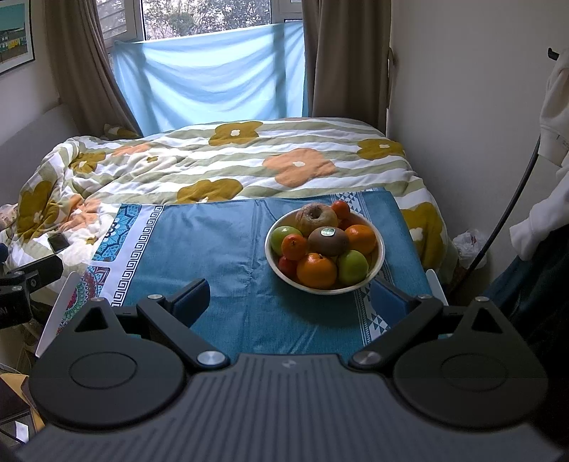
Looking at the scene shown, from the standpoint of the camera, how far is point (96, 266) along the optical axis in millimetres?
442

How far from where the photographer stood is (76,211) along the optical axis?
904mm

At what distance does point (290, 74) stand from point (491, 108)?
1.277 meters

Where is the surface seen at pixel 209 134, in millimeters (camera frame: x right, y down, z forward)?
(-425, -469, 1358)

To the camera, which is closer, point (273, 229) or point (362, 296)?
point (362, 296)

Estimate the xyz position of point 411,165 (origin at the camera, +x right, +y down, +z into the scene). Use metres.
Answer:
(0.675, -0.297, 1.310)

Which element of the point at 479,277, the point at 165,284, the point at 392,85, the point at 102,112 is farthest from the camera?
the point at 102,112

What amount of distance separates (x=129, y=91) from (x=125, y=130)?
0.944ft

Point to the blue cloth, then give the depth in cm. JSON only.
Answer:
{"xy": [221, 249], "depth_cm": 48.6}

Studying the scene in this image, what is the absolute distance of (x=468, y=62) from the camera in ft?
2.277

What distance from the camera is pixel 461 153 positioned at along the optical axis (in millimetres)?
886

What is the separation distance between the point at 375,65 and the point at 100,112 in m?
1.899

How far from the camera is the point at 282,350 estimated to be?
1.088 feet

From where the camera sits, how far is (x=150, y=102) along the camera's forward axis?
155.2 cm

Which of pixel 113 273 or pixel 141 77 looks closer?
pixel 113 273

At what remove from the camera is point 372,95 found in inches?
58.17

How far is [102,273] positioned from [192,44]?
5.097 feet

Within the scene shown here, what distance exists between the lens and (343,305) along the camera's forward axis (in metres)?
0.386
